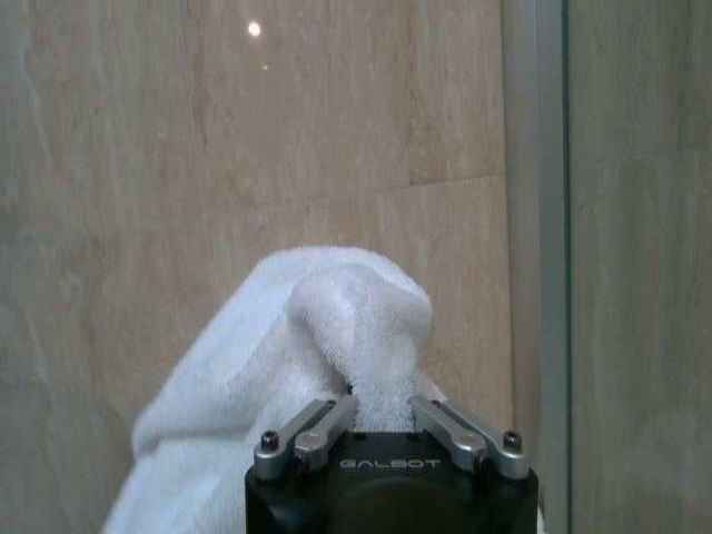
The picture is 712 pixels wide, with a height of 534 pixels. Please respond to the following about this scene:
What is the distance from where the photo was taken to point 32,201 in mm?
279

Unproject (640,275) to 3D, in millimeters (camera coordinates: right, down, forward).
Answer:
(268, 2, 343)

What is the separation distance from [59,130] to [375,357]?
0.283m

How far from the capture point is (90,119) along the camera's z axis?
0.911ft

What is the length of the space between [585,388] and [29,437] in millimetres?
501

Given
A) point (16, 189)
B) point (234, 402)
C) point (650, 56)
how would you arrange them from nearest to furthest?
point (234, 402), point (16, 189), point (650, 56)

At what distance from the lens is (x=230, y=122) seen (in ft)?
0.956

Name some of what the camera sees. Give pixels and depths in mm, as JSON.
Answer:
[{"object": "towel", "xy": [323, 334], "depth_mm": 186}]

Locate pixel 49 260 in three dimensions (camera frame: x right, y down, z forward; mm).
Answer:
(-249, -7, 285)

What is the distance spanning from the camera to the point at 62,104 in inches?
10.79

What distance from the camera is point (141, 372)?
30.3cm

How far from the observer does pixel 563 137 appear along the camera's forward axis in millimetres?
283

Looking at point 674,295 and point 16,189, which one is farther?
point 674,295

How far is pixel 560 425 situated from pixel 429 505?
24.9cm

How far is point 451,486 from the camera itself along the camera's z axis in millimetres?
121

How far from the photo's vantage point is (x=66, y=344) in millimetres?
293

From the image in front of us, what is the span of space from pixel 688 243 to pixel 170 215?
47.8cm

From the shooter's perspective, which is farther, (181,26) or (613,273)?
(613,273)
